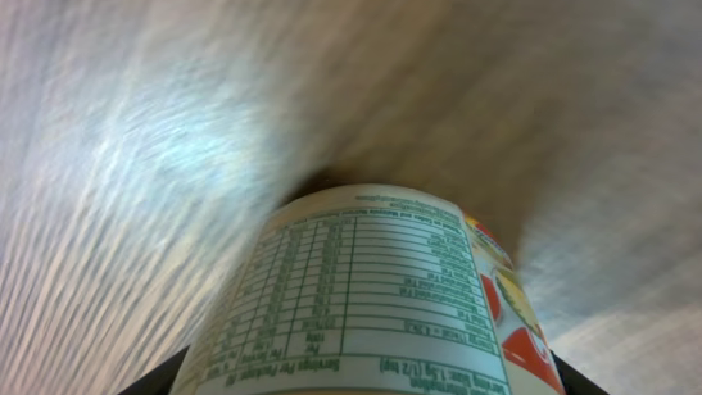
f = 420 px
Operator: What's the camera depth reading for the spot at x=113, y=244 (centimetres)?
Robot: 11.2 cm
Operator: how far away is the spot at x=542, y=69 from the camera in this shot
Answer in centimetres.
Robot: 7.6 cm
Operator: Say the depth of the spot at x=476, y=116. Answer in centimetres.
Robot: 8.2 cm
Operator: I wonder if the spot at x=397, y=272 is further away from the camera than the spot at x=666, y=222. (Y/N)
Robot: N
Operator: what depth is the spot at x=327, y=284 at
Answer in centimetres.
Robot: 6.6 cm
